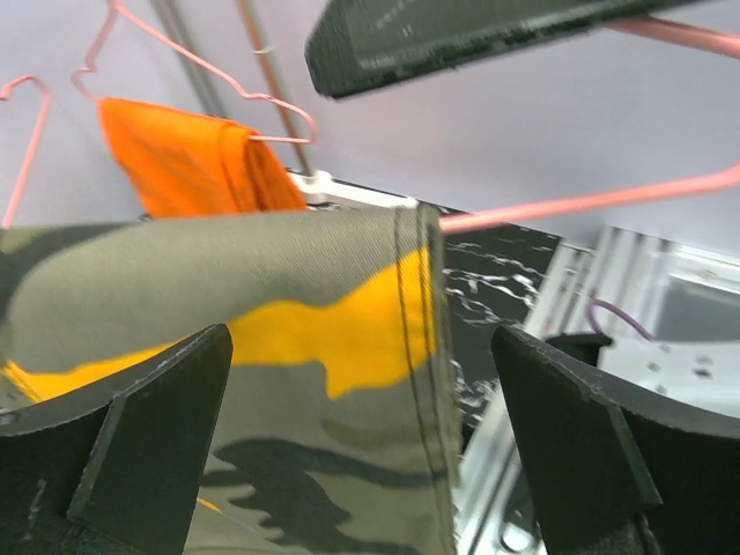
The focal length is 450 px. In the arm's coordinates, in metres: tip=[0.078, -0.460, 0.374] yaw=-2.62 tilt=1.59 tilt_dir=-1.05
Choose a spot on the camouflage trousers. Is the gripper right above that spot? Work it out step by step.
Camouflage trousers: at (232, 325)
Where the gripper would land: (365, 340)
Gap right in the picture ≈ -0.042 m
Gap up in the picture ≈ 0.002 m
Picture right, in the arm's axes = (cos(yaw), sin(yaw)) = (cos(-2.62), sin(-2.62)) = (-0.867, -0.498)
Picture up, in the arm's axes = (-sin(yaw), cos(yaw)) = (0.498, -0.867)
Move = gap right × picture right + gap up × picture up = -0.042 × (-0.867, -0.498) + 0.002 × (0.498, -0.867) = (0.037, 0.019) m
Goal = tip + move = (0.078, -0.460) + (0.037, 0.019) = (0.115, -0.441) m
Distance to move = √(0.037² + 0.019²) = 0.042 m
Lined up (within 0.02 m)? 0.042 ≥ 0.02, so no
